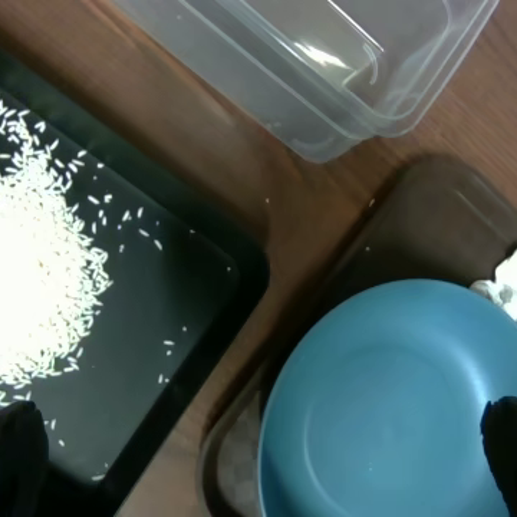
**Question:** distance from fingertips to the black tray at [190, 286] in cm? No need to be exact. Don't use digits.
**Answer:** twenty centimetres

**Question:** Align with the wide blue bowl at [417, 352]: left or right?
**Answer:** right

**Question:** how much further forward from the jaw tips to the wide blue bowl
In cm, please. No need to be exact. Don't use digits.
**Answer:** nineteen centimetres

